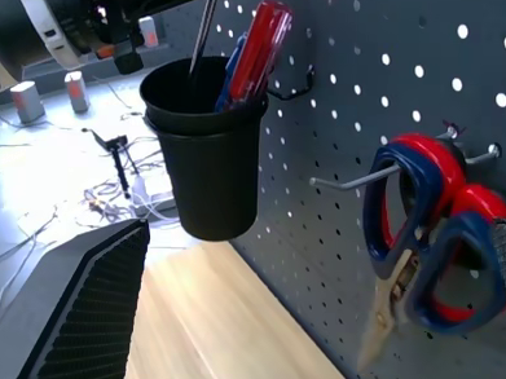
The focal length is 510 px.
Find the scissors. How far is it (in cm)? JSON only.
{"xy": [410, 259], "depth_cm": 24.4}
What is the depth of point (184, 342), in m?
0.51
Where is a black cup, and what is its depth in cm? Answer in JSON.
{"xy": [210, 148], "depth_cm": 31.1}
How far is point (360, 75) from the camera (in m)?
0.28
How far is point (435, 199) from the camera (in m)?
0.21
